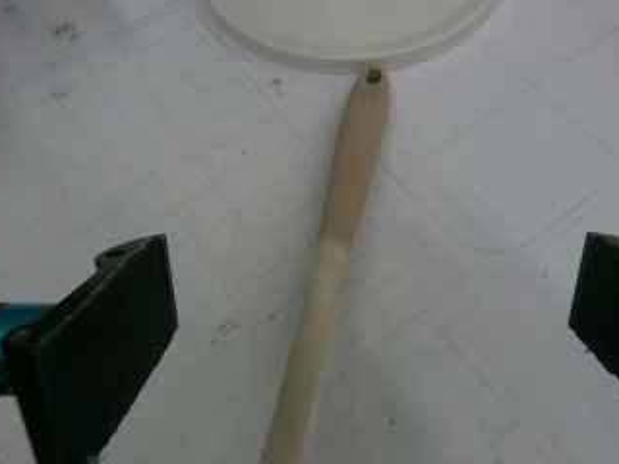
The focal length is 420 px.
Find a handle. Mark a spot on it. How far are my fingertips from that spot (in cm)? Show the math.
Where the fingertips would meet: pixel (359, 263), depth ≈ 11.2 cm
Handle: pixel (333, 261), depth ≈ 20.0 cm
Forward = object depth - fingertip depth = 20.0 - 11.2 = 8.8 cm
Right of the fingertips ≈ -0.5 cm
Down from the fingertips ≈ 0.6 cm
Distance = √(forward² + right² + down²) = √(8.8² + (-0.5)² + 0.6²) = 8.8 cm
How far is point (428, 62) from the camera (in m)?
0.25
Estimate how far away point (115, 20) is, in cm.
28.5
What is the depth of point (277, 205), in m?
0.22
